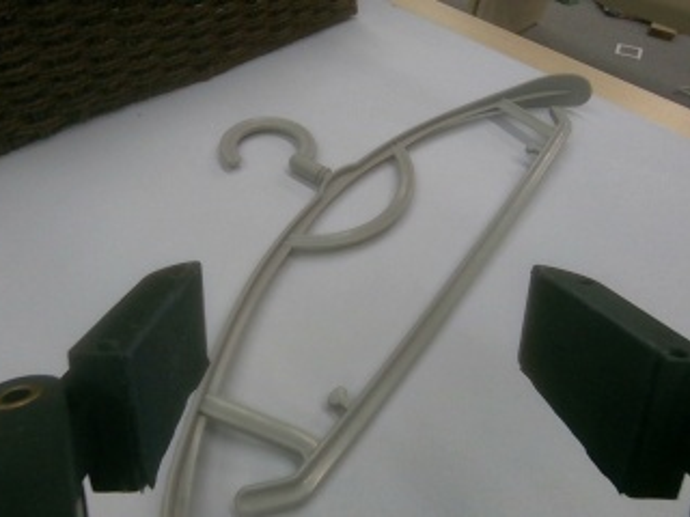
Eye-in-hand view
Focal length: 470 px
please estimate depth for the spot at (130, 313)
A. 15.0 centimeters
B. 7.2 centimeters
B
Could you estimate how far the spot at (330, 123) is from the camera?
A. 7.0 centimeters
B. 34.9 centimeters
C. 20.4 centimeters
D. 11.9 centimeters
B
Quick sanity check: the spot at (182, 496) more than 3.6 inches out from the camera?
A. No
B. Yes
B
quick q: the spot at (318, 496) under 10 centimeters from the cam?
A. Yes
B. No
B
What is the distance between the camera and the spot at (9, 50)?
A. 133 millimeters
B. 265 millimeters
B
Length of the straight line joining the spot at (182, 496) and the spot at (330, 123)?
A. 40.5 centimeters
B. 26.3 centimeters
B
